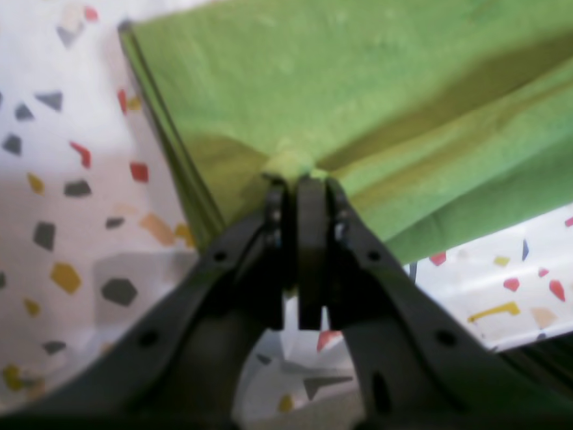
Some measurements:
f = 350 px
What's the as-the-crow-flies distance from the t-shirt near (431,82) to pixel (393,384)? Around 12.7 cm
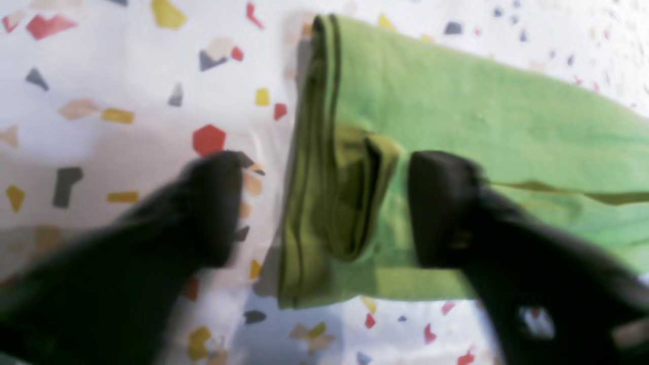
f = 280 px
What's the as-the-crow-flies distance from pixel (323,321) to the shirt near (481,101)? Around 13.6 cm
